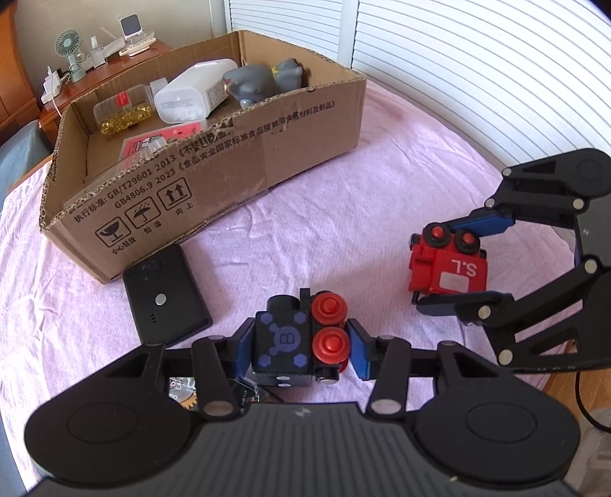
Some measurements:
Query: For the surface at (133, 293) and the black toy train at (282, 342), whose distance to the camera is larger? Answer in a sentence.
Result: Of the surface at (133, 293) and the black toy train at (282, 342), the more distant from the viewpoint is the surface at (133, 293).
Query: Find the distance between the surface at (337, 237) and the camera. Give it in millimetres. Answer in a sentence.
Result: The distance from the camera to the surface at (337, 237) is 206 mm.
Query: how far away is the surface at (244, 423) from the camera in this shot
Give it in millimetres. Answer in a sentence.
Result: The distance from the camera to the surface at (244, 423) is 52 mm.
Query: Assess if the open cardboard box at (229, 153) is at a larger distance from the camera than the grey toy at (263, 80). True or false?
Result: false
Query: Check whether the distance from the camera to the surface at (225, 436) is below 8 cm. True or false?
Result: true
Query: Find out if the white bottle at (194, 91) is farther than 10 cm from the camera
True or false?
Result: true
